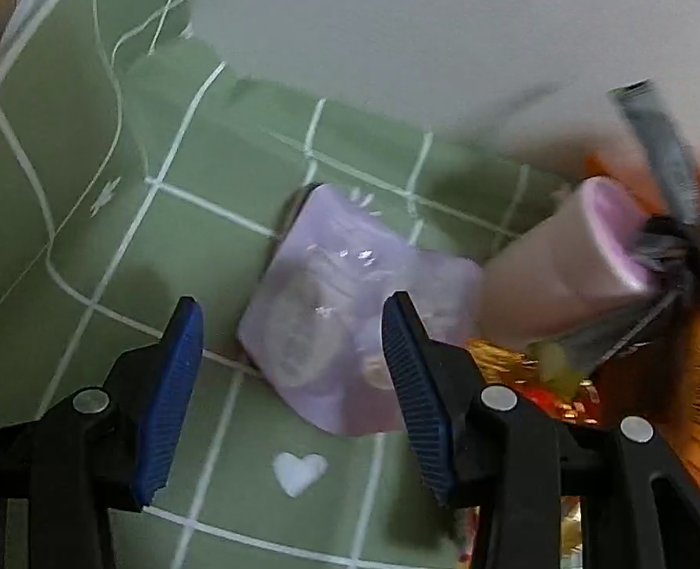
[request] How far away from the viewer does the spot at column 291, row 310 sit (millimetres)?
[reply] Somewhere near 150 millimetres.
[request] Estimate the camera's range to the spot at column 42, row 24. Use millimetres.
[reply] Maybe 62 millimetres.
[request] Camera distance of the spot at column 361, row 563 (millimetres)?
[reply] I'd estimate 123 millimetres.
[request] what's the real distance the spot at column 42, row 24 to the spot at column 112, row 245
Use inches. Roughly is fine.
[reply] About 3 inches.
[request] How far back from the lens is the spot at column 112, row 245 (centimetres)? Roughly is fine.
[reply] Estimated at 13 centimetres.
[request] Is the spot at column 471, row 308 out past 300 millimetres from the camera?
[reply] no
